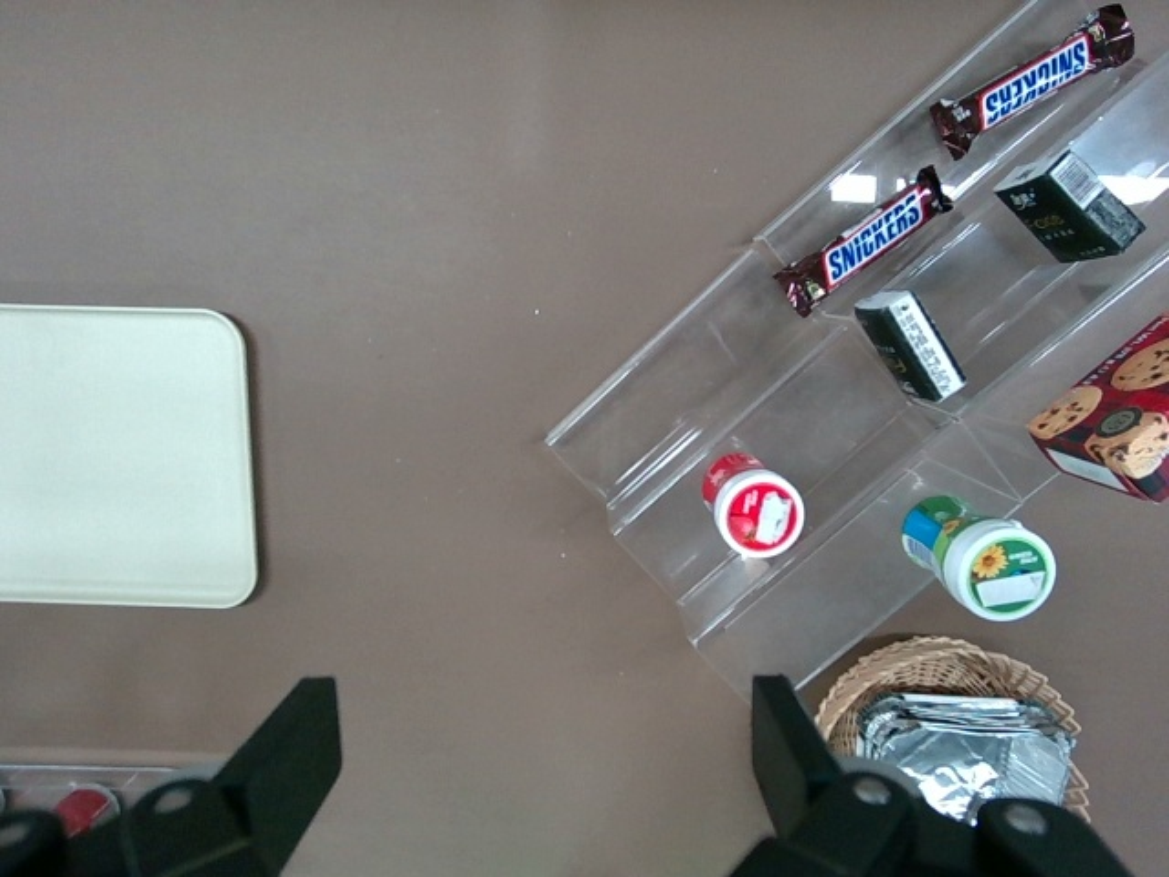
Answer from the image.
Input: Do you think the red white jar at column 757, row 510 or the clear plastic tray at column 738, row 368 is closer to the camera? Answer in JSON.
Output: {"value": "red white jar"}
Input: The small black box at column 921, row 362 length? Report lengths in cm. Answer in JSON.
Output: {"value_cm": 7.5}
